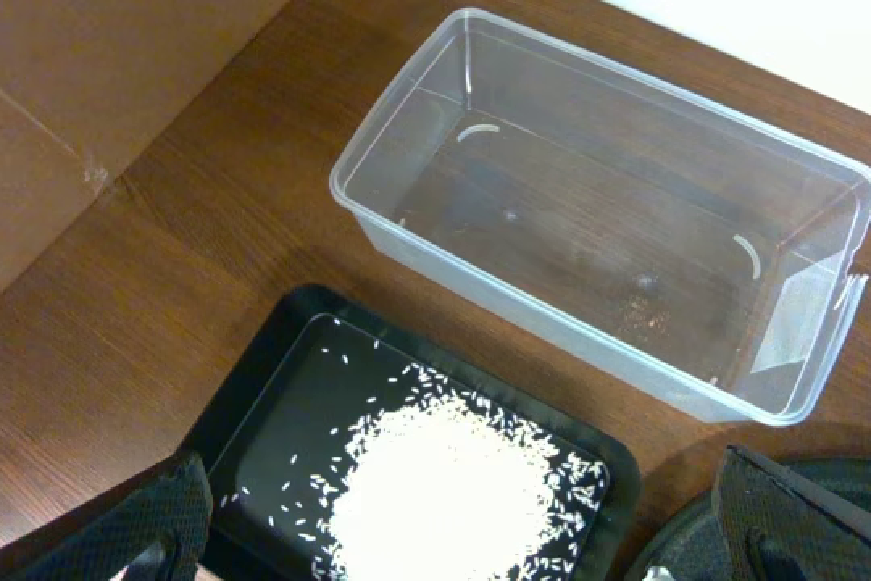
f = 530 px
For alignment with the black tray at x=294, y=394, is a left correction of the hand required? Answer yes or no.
Yes.
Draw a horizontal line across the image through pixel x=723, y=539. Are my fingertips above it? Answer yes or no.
Yes.
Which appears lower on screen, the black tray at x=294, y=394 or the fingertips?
The fingertips are lower in the frame.
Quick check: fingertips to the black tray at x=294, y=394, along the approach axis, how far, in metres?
About 0.244 m, forward only.
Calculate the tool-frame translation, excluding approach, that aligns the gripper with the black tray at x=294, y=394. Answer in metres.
The gripper should go 0.127 m to the left and 0.166 m down.
